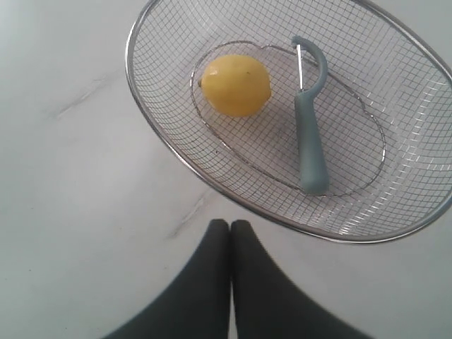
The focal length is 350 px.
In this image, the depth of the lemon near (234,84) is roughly 30 cm.
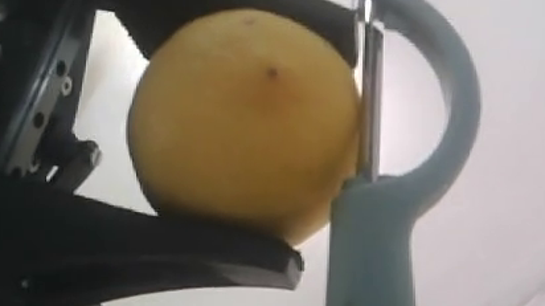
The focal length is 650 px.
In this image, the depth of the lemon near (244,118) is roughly 14 cm.
